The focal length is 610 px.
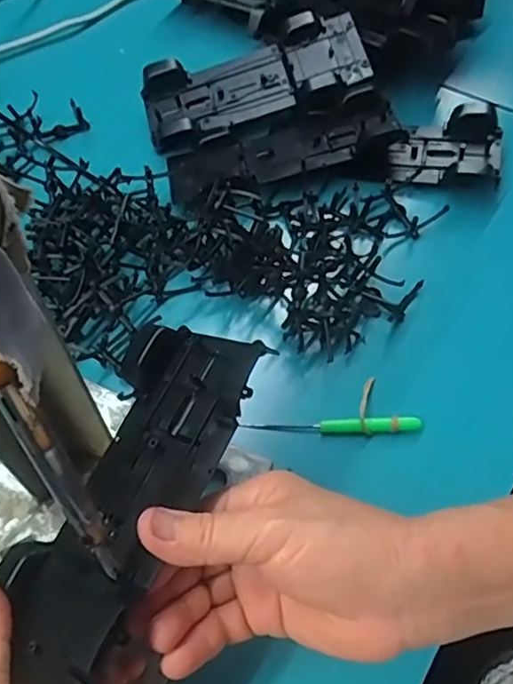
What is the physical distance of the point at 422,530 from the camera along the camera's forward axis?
25.4cm

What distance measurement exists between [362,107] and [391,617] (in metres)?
0.407

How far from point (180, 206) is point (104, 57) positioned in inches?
8.81

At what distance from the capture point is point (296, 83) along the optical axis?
0.524 meters

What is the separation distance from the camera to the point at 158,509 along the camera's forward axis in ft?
0.859

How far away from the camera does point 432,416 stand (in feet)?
2.045

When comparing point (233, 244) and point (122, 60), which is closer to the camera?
point (233, 244)

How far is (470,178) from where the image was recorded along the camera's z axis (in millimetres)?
492

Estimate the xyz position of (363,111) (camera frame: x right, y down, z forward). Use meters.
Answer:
(0.088, -0.189, 0.508)

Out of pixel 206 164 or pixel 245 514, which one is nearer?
pixel 245 514

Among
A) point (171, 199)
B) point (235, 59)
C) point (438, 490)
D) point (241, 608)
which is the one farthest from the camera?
point (438, 490)

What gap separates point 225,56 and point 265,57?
0.146 feet

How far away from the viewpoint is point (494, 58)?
2.492ft

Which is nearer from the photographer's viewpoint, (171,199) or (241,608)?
(241,608)

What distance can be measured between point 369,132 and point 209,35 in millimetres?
230

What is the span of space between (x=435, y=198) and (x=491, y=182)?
44 mm

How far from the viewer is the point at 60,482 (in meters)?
0.228

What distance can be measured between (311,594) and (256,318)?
0.243 m

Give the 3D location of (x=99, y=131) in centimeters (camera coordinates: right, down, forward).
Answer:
(-14.0, -18.7, 54.9)

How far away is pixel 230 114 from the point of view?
1.731 feet

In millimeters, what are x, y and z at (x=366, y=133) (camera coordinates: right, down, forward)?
(86, -162, 480)

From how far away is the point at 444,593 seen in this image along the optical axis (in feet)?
0.806

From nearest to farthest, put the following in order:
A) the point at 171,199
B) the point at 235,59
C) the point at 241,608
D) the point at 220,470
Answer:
the point at 241,608 < the point at 220,470 < the point at 171,199 < the point at 235,59
